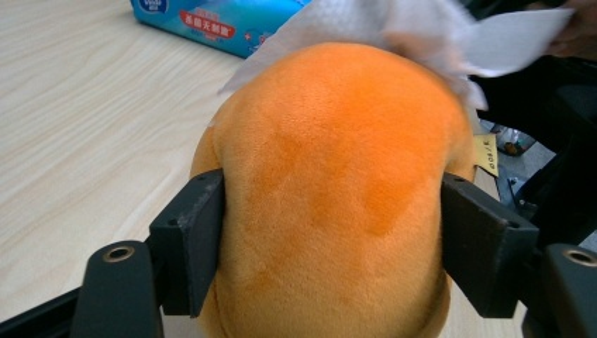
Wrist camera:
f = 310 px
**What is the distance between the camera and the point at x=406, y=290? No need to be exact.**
I'd say 7 cm.

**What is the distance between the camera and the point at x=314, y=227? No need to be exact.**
Its depth is about 8 cm.

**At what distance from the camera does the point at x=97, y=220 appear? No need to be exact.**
It's roughly 16 cm from the lens.

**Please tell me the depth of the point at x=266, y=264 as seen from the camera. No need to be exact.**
8 cm, roughly.

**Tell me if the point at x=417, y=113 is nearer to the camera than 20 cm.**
yes

